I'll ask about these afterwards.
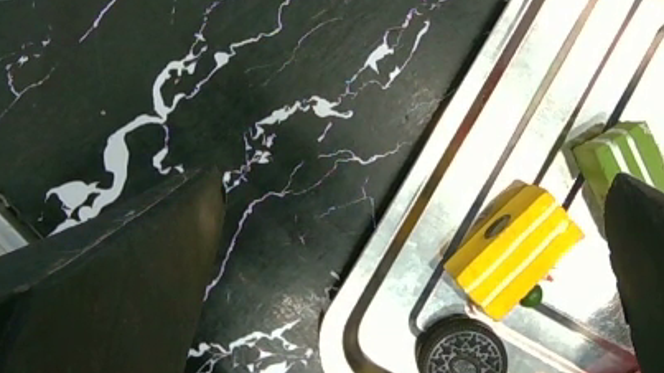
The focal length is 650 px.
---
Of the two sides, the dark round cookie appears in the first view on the right.
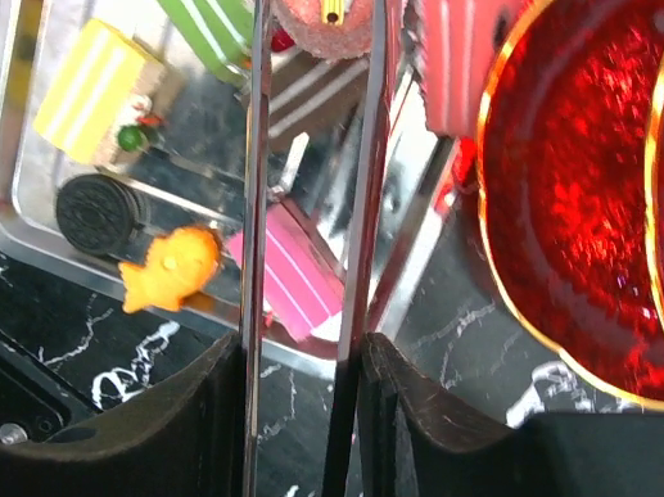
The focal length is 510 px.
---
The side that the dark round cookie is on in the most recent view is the left.
